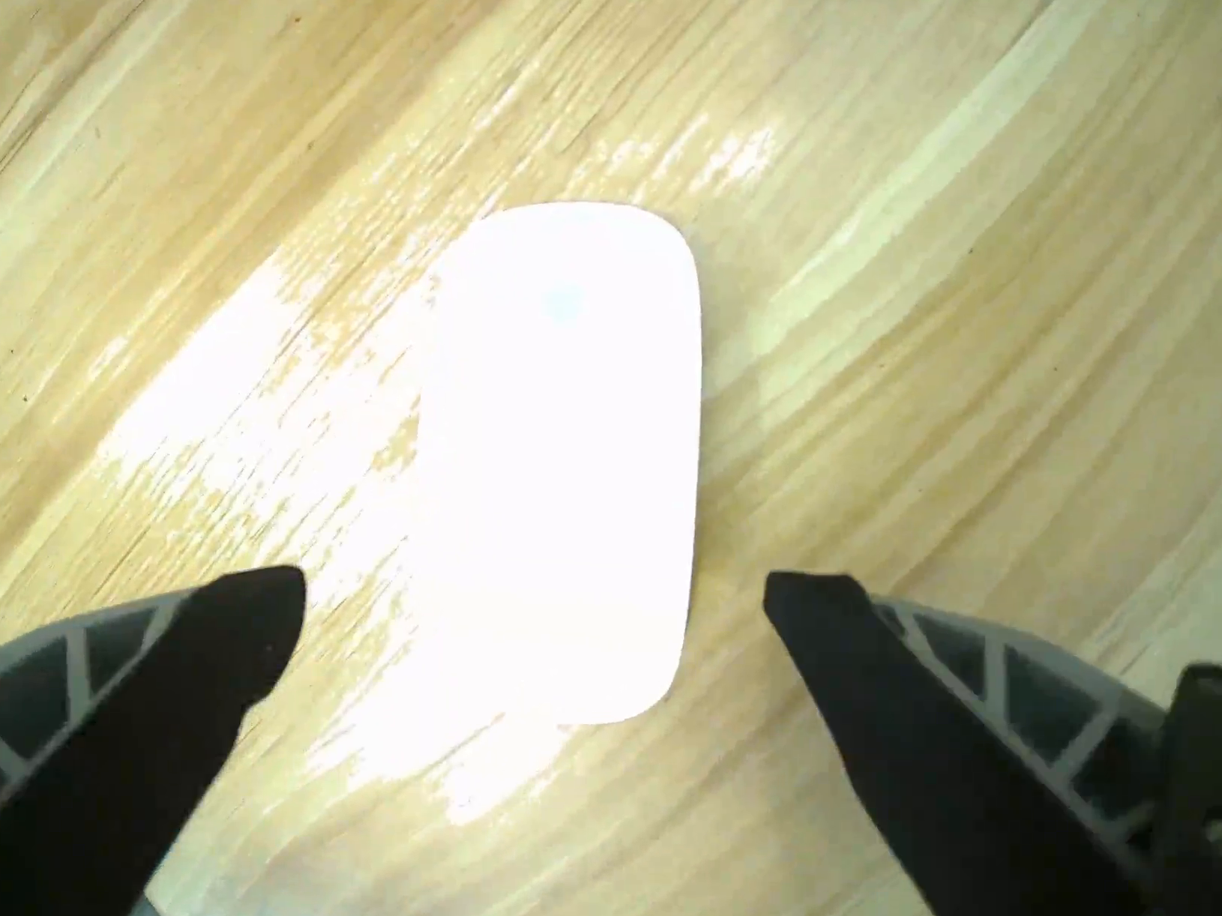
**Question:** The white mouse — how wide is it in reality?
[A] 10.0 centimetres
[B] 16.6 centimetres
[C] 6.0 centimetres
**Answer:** C

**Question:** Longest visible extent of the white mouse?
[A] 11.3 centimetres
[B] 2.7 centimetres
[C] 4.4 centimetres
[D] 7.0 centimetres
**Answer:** A

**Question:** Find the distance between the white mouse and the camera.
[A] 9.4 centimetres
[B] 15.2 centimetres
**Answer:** B

